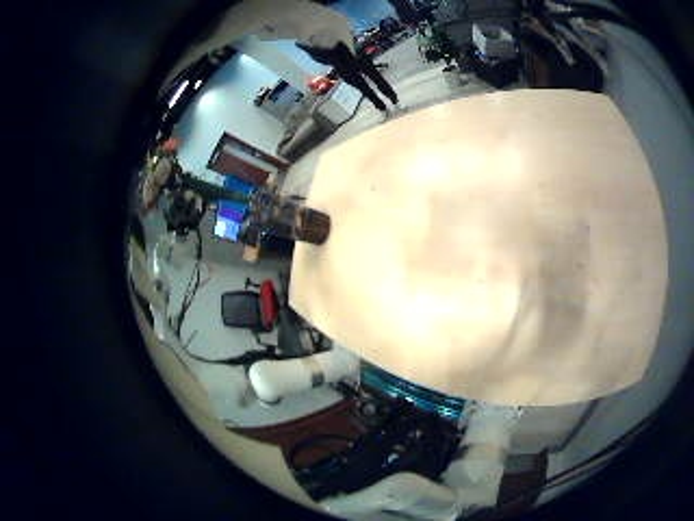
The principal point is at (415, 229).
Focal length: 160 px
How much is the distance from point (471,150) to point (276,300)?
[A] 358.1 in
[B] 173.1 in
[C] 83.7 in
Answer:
[C] 83.7 in
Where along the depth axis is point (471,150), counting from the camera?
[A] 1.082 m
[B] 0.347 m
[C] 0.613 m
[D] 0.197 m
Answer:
[B] 0.347 m
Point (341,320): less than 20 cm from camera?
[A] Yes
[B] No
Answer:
[B] No
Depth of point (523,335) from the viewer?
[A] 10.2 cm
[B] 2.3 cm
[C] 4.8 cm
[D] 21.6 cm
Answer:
[D] 21.6 cm
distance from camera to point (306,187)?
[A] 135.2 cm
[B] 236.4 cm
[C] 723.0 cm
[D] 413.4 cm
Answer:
[B] 236.4 cm
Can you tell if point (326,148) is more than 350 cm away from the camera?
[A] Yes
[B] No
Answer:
[B] No
